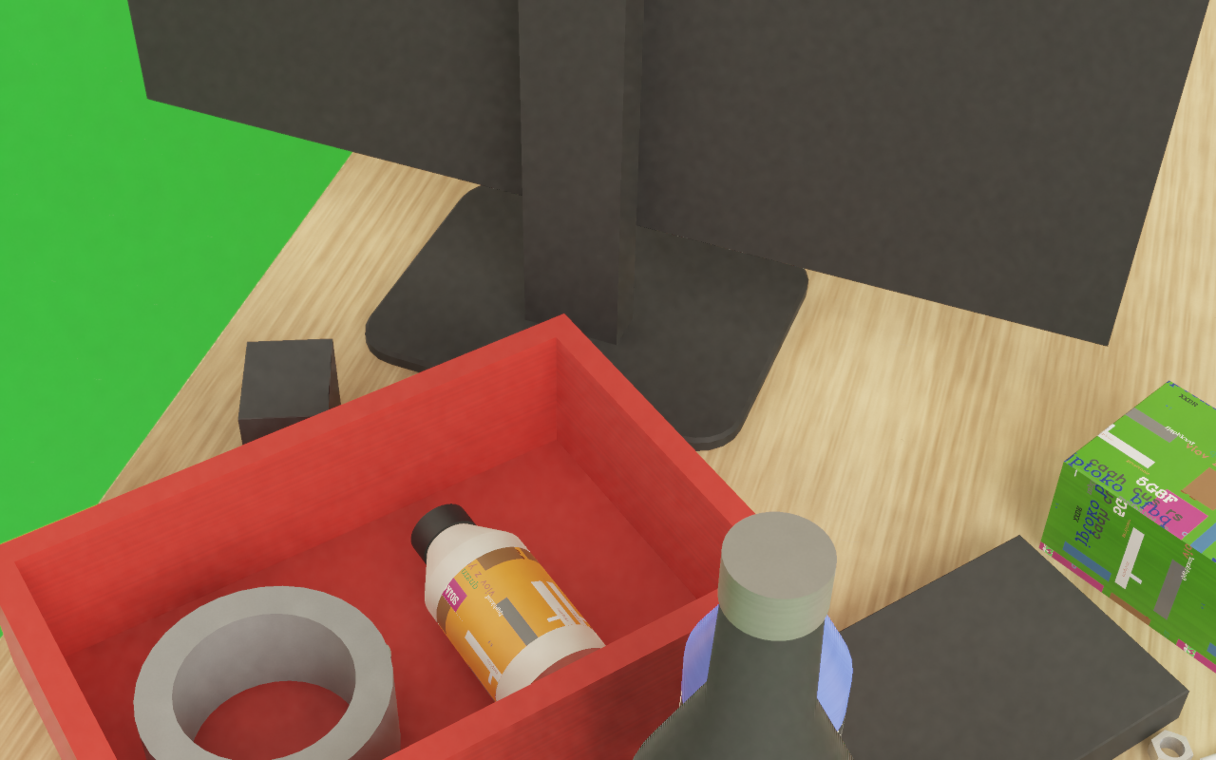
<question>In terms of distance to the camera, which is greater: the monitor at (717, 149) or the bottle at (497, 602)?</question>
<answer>monitor</answer>
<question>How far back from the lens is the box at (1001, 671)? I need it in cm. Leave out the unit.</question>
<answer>76.1</answer>
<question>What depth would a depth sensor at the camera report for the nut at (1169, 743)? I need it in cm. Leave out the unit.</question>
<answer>75.6</answer>
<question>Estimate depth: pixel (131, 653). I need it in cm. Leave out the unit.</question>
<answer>78.4</answer>
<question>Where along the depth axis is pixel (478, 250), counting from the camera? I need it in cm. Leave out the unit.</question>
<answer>99.3</answer>
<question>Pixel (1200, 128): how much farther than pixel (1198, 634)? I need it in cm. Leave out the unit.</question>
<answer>33.0</answer>
